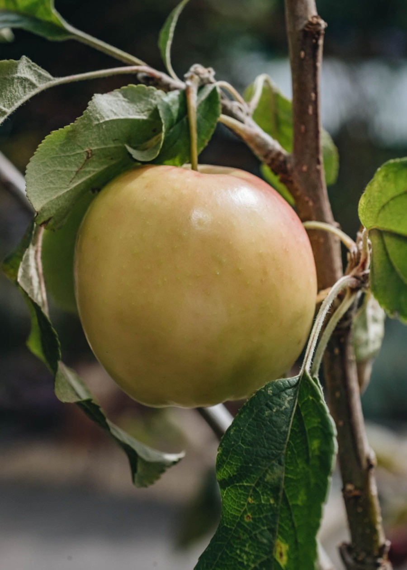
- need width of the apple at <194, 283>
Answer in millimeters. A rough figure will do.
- Approx. 79 mm
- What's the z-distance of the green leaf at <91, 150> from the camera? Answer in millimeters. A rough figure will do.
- Approx. 281 mm
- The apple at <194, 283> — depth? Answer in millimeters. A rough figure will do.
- Approx. 265 mm
